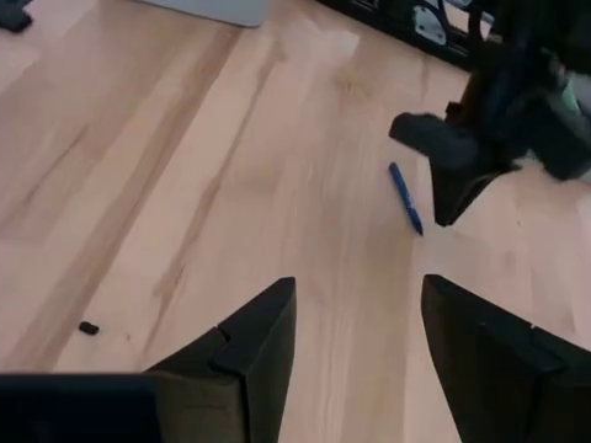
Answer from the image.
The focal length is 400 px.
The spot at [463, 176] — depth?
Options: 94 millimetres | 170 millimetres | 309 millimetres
309 millimetres
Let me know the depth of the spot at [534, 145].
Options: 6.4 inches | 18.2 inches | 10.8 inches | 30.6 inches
10.8 inches
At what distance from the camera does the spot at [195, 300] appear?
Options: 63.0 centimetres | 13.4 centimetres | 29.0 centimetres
29.0 centimetres
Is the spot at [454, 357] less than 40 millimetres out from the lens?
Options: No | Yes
No
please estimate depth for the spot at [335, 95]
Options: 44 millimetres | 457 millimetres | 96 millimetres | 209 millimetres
457 millimetres
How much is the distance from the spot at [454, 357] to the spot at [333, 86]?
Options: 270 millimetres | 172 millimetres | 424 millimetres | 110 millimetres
424 millimetres
